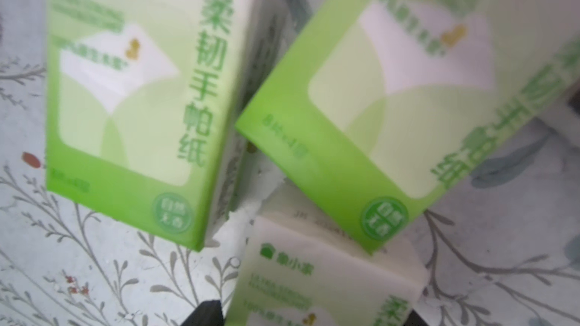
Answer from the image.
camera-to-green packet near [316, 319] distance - 3.1 inches.
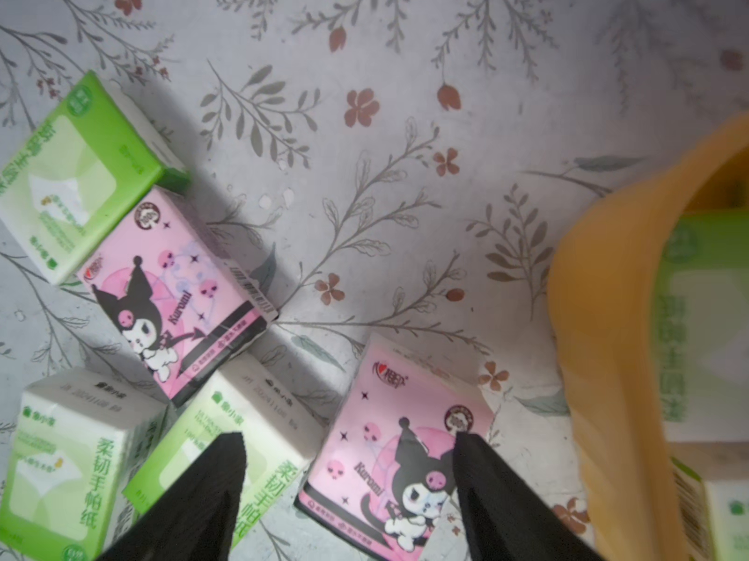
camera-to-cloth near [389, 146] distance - 5.7 inches.
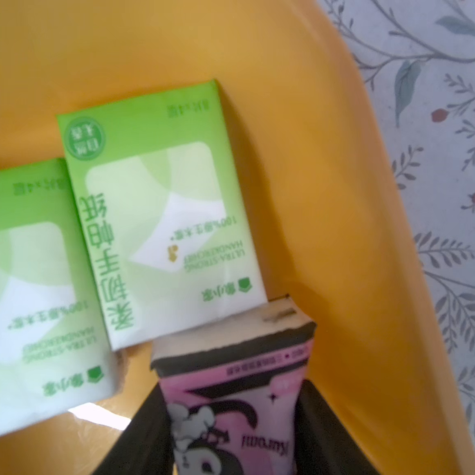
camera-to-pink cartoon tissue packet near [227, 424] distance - 2.9 inches.
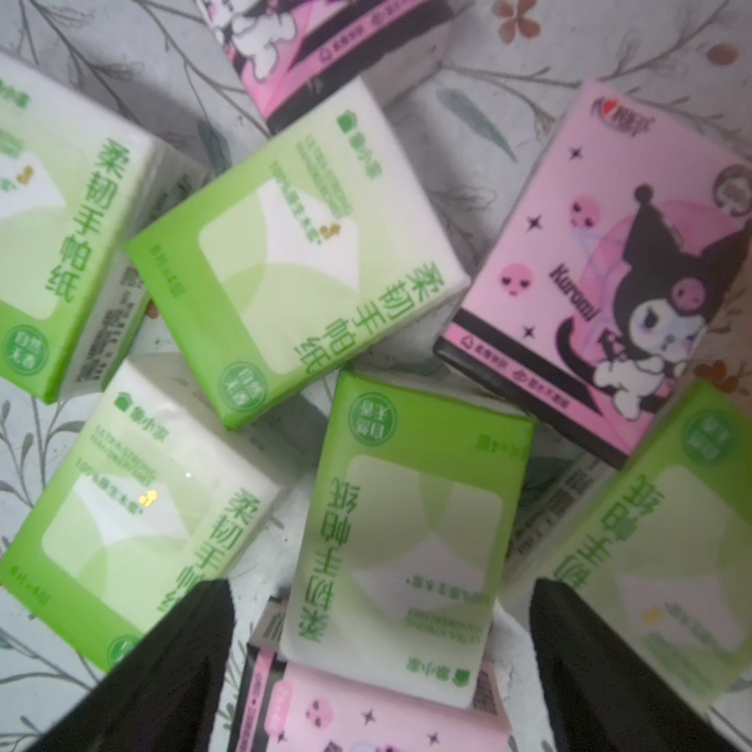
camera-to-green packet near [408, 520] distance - 4.2 inches.
